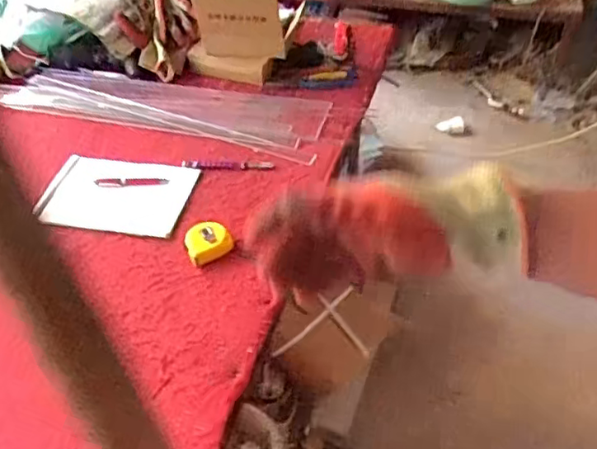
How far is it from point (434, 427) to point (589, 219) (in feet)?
4.446

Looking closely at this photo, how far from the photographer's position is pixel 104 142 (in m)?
1.365

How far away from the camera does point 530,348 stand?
1727mm

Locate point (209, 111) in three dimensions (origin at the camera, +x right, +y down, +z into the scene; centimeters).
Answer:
(-19.1, -24.2, 128.8)

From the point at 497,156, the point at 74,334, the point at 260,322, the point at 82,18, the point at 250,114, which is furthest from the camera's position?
the point at 497,156

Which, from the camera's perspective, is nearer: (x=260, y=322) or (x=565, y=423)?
(x=260, y=322)

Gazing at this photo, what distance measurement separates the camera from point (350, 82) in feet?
4.463

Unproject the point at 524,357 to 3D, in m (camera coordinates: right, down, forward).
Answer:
(0.652, 0.385, 1.732)

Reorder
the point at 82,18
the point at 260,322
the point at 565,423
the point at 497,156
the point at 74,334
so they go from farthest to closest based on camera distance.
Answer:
the point at 497,156, the point at 565,423, the point at 82,18, the point at 260,322, the point at 74,334

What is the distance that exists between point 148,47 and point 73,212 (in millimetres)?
544

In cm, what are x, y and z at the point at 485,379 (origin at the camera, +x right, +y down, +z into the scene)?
(54.0, 44.7, 173.3)

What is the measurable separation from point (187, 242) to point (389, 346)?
86.4cm

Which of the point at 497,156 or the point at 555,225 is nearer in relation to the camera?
the point at 555,225

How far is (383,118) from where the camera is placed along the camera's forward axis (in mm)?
2688

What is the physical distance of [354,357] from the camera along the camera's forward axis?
5.441ft

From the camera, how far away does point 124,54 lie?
1.439m

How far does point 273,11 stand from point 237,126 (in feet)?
0.968

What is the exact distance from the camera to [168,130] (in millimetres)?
1276

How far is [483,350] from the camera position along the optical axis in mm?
1715

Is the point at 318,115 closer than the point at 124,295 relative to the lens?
No

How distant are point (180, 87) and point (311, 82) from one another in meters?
0.303

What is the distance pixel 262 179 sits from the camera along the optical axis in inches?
43.27

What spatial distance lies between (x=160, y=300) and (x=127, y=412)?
56.1 cm
